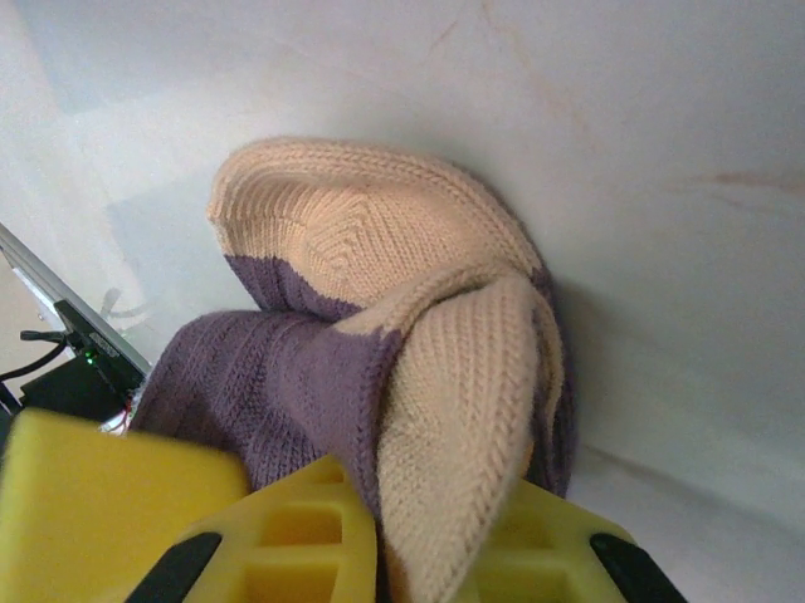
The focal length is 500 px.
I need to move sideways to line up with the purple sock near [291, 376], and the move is 0.02 m left.
